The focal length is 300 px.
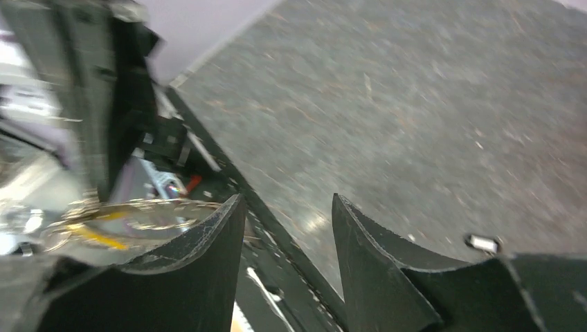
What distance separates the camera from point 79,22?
17.9cm

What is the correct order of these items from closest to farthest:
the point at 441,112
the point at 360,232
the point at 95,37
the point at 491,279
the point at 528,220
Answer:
the point at 491,279 < the point at 360,232 < the point at 95,37 < the point at 528,220 < the point at 441,112

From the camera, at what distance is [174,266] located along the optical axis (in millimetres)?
68

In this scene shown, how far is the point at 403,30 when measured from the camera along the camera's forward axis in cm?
65.2

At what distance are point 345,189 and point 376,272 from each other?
47.3cm

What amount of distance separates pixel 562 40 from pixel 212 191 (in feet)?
2.386

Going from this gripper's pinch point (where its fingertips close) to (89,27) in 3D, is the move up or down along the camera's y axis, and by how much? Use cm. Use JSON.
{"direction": "up", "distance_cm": 10.3}

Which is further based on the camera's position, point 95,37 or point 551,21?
point 551,21

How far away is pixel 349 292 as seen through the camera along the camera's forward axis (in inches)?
4.23

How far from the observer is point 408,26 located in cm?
65.4

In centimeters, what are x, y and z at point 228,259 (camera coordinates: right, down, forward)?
(-2.3, 3.4, 10.9)

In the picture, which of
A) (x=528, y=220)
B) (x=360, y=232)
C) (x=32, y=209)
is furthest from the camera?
(x=32, y=209)

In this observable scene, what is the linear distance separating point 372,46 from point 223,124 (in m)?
0.371

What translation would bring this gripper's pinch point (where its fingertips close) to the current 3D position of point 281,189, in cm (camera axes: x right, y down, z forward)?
(-1.9, 2.7, 42.0)

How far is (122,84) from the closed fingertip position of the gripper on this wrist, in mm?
156

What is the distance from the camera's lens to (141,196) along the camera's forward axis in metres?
0.632

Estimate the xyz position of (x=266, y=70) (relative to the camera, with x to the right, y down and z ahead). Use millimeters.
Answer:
(-61, -224, 698)

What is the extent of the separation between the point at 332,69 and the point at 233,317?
0.525 m

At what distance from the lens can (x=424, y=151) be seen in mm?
533

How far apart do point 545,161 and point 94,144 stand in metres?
0.612

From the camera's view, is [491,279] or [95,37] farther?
[95,37]

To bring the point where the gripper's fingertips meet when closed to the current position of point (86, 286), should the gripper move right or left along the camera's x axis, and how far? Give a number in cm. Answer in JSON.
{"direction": "left", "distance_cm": 2.5}

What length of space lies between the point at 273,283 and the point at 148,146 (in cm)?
30.8

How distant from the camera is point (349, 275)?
0.106 metres

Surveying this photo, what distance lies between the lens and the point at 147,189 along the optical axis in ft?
2.086

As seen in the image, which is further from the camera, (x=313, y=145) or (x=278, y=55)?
(x=278, y=55)

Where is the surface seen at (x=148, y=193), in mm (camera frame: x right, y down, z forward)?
(-305, 57, 631)
